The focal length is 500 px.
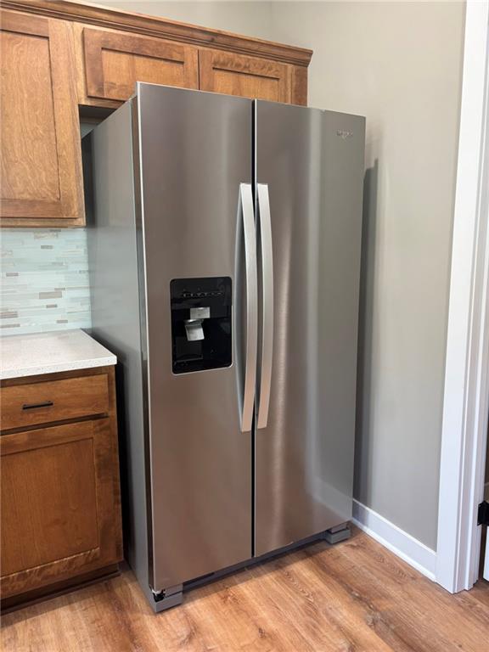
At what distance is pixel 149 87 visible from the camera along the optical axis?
4.86ft

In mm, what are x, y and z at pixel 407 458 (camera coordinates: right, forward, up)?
(667, 2025, -542)

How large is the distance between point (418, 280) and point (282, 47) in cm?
123

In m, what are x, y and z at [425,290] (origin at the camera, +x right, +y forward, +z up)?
(0.68, 1.87, 0.13)

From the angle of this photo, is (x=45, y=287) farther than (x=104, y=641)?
Yes

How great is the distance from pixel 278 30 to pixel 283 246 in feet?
4.68

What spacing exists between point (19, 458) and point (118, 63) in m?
1.50

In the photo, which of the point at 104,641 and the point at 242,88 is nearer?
the point at 104,641

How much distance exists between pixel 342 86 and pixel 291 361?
1243 mm

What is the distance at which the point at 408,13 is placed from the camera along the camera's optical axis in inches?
71.7

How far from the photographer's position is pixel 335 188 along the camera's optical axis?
189cm

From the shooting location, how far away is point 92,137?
1.96 m

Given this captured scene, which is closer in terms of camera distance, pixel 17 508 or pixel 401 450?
pixel 17 508

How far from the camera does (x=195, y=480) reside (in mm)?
1748

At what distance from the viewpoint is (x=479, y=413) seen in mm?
1768

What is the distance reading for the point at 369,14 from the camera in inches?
78.2

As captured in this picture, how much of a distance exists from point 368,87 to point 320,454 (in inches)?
59.9

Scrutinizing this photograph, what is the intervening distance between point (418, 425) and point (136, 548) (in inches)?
46.9

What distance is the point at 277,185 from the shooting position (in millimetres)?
1746

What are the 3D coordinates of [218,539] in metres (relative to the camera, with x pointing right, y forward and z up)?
(-0.10, 1.84, -0.79)

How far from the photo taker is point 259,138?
5.52 feet
